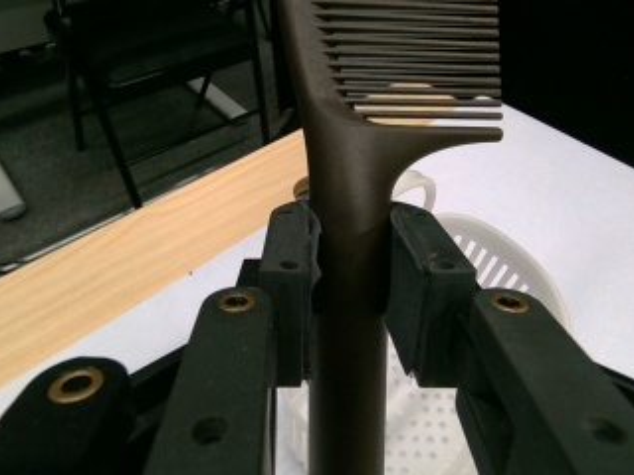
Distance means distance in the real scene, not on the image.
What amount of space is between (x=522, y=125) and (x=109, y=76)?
84.7cm

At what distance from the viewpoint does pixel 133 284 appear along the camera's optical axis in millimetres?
322

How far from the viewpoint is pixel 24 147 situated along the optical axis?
137.8 cm

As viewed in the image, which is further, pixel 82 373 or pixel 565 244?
pixel 565 244

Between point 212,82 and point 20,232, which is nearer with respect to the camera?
point 20,232

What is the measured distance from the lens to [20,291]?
1.020ft

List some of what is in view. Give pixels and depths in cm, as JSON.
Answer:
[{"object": "dark comb", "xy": [349, 187], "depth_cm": 10.0}]

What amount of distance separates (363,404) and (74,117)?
1403 millimetres

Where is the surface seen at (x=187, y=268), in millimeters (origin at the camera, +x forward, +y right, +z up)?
(334, -101, -24)

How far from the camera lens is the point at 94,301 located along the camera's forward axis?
1.015 ft

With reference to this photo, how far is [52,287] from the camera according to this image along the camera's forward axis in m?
0.315

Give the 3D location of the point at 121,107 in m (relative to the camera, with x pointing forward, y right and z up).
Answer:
(1.539, -0.699, 0.465)

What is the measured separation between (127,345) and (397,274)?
22.7 cm

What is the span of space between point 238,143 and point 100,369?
4.758ft

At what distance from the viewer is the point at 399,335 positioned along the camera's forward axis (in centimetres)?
9.4

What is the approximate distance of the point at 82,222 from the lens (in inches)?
47.23

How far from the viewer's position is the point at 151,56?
980 mm

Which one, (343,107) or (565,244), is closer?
(343,107)
